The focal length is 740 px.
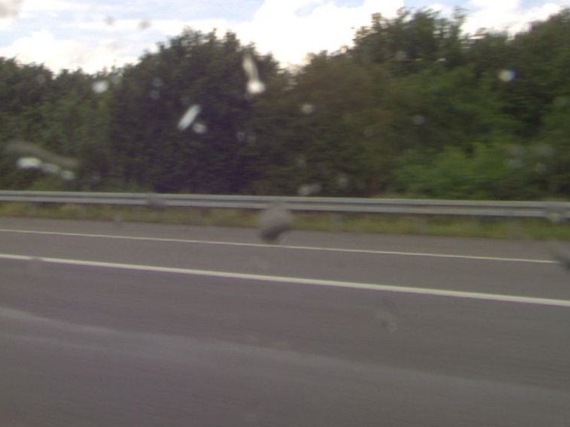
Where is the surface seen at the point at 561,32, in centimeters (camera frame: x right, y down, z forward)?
(1450, -930, 4124)

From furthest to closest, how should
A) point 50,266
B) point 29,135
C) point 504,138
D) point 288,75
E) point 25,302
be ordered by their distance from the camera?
1. point 29,135
2. point 504,138
3. point 288,75
4. point 50,266
5. point 25,302

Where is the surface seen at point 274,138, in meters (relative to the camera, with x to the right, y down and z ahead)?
(-0.47, -2.85, 29.33)

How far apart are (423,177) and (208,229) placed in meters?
11.6

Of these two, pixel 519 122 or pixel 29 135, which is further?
pixel 29 135

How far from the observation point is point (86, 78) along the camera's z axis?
1844 inches

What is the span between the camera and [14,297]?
8.18 metres

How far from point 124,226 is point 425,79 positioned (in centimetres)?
1938

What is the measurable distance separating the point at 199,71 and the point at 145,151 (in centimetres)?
442

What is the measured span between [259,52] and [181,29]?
12.3ft

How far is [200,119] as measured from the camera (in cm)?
2991

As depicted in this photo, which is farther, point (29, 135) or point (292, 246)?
point (29, 135)

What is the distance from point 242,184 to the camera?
30927 mm

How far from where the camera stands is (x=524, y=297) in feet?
29.4

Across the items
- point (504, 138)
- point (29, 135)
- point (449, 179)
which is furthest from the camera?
point (29, 135)

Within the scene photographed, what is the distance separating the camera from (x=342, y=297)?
28.5 feet

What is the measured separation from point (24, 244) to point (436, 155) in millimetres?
21275

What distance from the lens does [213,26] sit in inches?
1293

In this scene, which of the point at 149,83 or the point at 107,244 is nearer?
the point at 107,244

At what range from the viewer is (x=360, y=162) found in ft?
91.8

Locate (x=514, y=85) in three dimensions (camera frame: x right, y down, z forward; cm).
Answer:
(1007, -551, 3451)

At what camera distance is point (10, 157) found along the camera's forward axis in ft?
122

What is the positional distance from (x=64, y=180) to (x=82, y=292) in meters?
25.7
